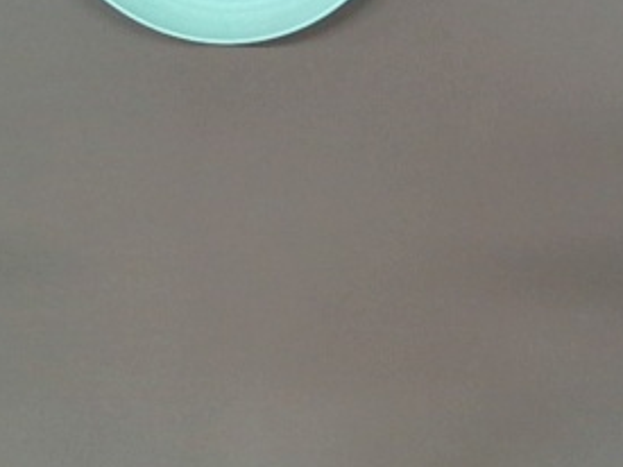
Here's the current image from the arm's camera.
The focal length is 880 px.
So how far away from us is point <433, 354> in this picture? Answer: 24.5 inches
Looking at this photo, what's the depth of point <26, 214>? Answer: 23.7 inches
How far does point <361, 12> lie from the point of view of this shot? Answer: 21.3 inches
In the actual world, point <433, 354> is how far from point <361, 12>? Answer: 9.6 inches
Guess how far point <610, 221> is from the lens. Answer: 22.8 inches
